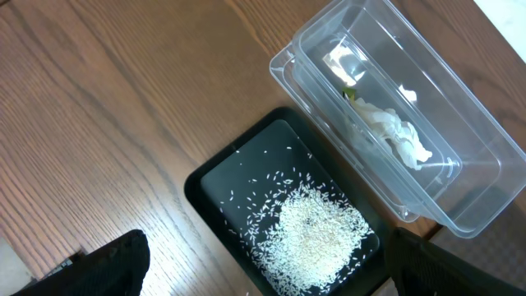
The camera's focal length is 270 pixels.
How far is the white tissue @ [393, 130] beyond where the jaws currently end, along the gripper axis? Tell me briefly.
26.2 cm or so.

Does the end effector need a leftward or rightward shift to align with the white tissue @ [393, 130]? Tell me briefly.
For the white tissue @ [393, 130], it's right.

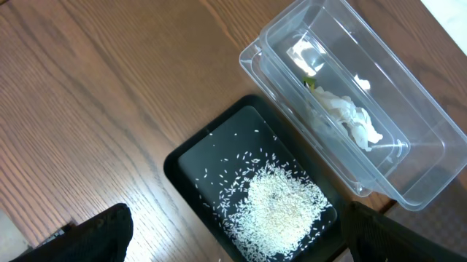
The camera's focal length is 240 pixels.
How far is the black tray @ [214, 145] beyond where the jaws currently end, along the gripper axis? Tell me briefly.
27.1 cm or so.

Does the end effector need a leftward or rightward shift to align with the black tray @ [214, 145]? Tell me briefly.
For the black tray @ [214, 145], it's left.

